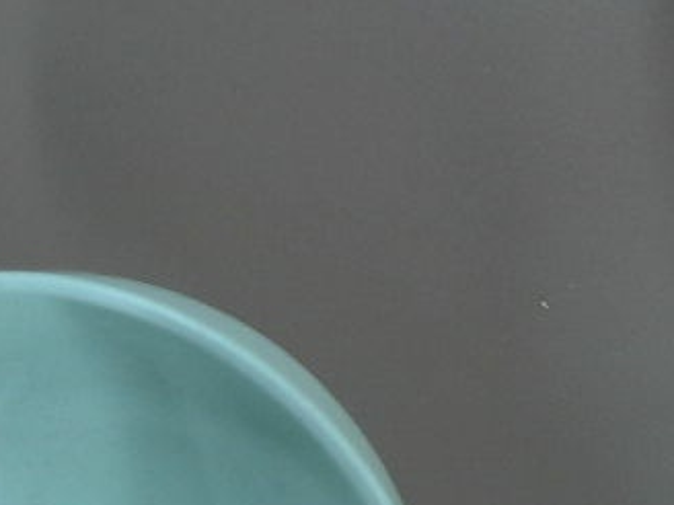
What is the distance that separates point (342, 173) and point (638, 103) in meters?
0.12

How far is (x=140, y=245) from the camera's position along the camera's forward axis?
388 millimetres

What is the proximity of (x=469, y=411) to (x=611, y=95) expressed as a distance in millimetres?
131

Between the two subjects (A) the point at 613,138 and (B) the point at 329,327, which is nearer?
(A) the point at 613,138

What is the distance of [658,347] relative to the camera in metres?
0.35

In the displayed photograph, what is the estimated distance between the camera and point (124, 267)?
0.39 meters

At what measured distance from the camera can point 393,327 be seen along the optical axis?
0.37m

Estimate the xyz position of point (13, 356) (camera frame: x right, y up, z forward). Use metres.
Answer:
(-0.067, -0.021, 0.202)

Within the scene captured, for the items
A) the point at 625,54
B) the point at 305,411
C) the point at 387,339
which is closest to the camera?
the point at 305,411

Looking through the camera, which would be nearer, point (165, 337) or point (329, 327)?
point (165, 337)

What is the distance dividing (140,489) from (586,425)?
200 millimetres

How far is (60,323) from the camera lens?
0.20 meters

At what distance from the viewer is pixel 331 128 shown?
370mm

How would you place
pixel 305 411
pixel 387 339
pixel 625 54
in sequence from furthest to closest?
1. pixel 387 339
2. pixel 625 54
3. pixel 305 411

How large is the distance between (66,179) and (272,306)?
0.331 ft

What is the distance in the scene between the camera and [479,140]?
35.9 centimetres

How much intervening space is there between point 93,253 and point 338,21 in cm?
13.7

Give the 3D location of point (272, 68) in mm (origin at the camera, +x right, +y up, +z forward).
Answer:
(-26, 73, 373)

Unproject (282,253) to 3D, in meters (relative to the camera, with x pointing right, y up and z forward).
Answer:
(-0.021, 0.000, 0.377)

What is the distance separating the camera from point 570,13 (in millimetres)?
350

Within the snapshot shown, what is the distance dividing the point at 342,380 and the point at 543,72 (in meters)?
0.14

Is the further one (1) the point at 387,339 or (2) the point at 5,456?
(1) the point at 387,339

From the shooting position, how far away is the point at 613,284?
35.3cm
